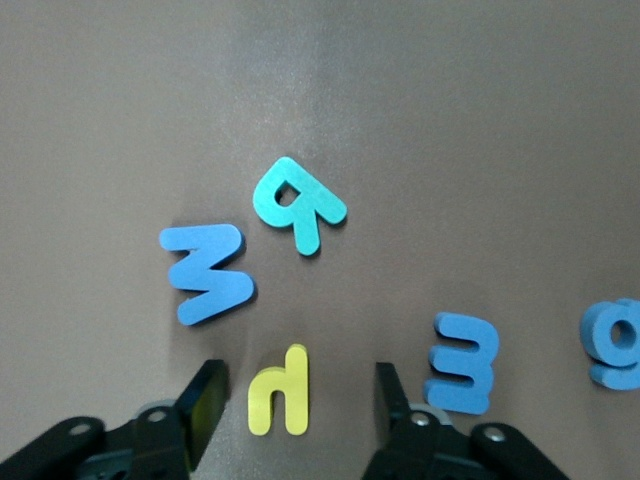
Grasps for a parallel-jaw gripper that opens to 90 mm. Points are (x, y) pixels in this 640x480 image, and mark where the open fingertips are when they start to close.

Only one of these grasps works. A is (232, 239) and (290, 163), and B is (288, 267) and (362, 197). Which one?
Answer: B

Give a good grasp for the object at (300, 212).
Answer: [[267, 243], [325, 167]]

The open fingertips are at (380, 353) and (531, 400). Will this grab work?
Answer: Yes

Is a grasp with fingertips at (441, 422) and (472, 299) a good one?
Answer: Yes

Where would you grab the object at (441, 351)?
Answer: [[452, 439], [472, 282]]

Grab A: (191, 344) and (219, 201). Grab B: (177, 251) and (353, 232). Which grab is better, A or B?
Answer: A

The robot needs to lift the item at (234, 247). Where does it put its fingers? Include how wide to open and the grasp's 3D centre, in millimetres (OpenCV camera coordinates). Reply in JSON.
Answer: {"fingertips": [[126, 223], [286, 315]], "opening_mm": 74, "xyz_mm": [-47, 10, 155]}

